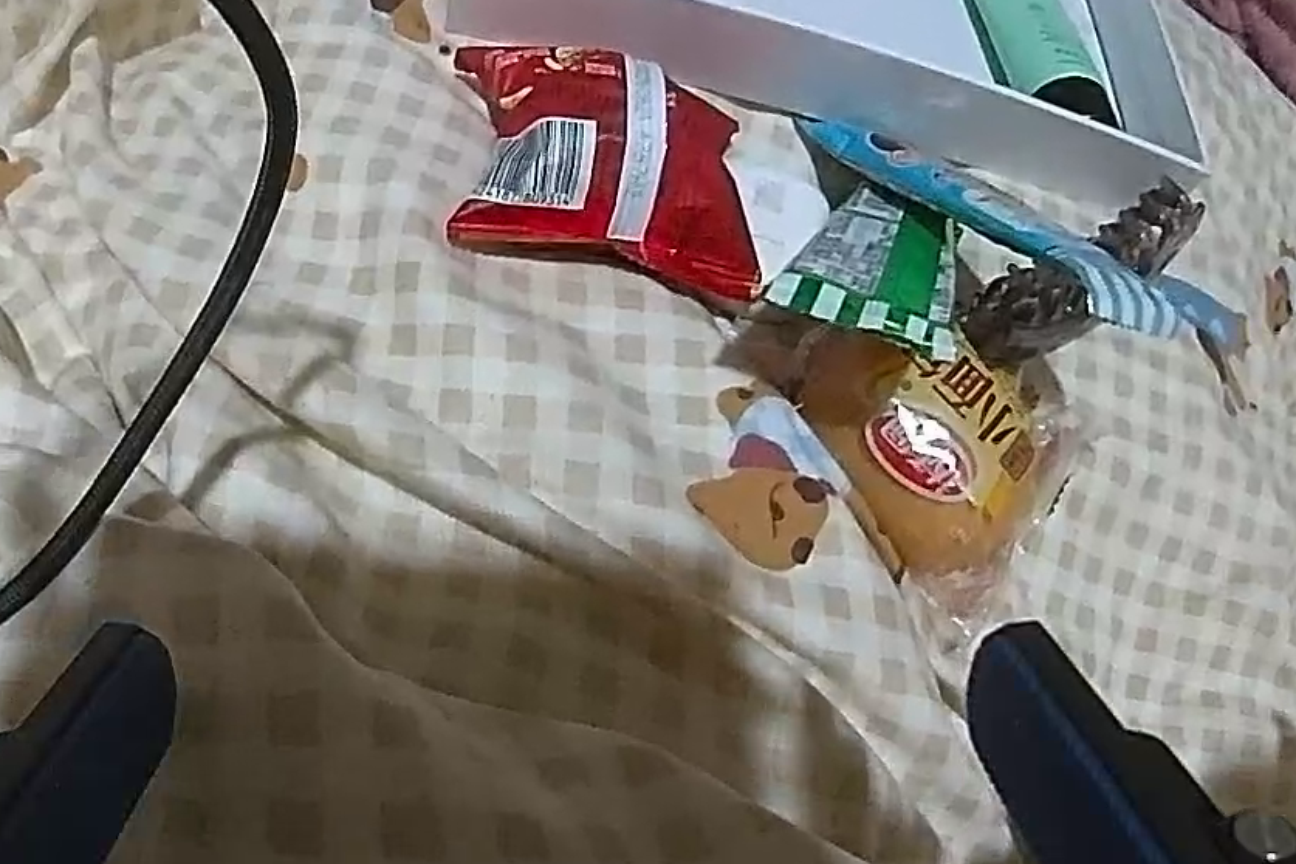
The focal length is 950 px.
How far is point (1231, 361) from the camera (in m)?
0.285
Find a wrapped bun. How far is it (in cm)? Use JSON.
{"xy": [936, 466], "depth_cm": 21.1}
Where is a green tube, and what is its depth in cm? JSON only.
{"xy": [1021, 2], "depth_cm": 31.3}
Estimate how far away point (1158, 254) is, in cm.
26.6
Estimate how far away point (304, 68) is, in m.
0.257
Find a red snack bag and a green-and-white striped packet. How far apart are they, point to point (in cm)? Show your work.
Red snack bag: at (610, 172), depth: about 23.3 cm
Green-and-white striped packet: at (866, 273), depth: about 20.4 cm
Difference in the image plane: about 6.2 cm
Depth difference = 23.3 - 20.4 = 2.9 cm
Total distance = sqrt(difference in the image plane^2 + depth difference^2) = sqrt(6.2^2 + 2.9^2) = 6.8 cm
